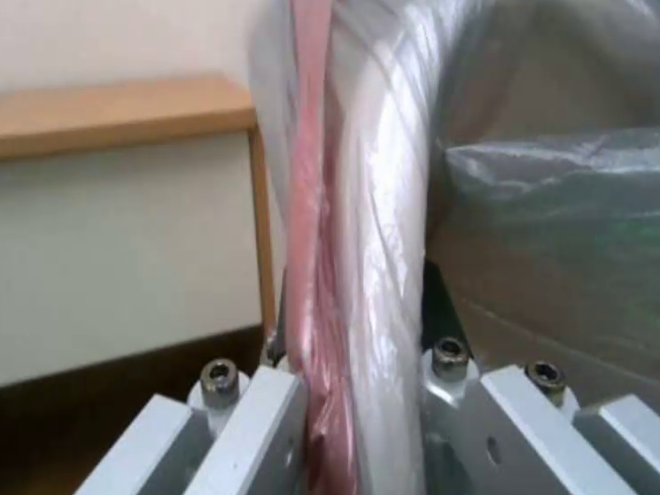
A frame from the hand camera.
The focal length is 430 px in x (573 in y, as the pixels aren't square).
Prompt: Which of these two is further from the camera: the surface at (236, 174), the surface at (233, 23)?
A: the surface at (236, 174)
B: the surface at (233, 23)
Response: B: the surface at (233, 23)

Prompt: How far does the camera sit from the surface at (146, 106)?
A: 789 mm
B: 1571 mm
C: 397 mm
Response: C: 397 mm

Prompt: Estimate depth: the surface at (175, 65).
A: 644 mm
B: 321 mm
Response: A: 644 mm

